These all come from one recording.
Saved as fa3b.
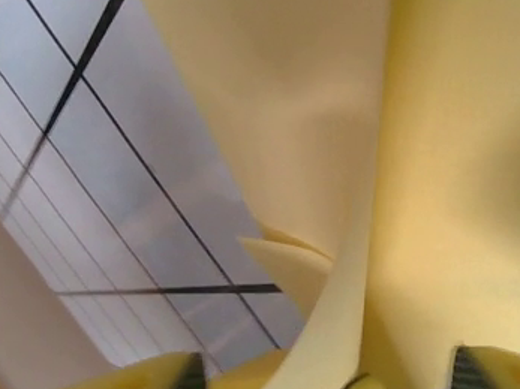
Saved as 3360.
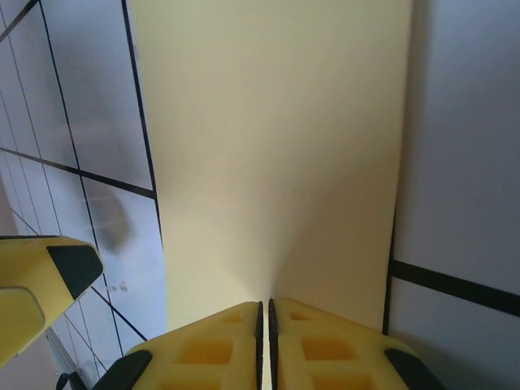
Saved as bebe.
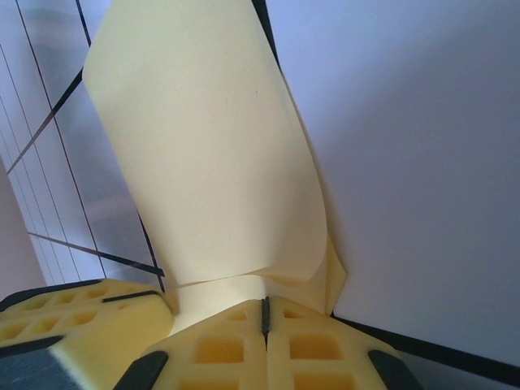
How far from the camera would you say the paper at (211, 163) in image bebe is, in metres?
0.095 m
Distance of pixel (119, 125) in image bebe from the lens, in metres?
0.134 m
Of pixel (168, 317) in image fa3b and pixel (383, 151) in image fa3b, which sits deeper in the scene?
pixel (168, 317) in image fa3b
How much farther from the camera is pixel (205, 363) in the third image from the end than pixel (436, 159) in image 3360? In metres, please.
0.288 m
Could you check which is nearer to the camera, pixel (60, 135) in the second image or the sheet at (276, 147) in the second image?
the sheet at (276, 147) in the second image
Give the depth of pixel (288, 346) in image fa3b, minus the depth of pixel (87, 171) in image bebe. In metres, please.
0.036 m
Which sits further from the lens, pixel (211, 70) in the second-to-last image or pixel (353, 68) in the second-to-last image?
pixel (211, 70) in the second-to-last image
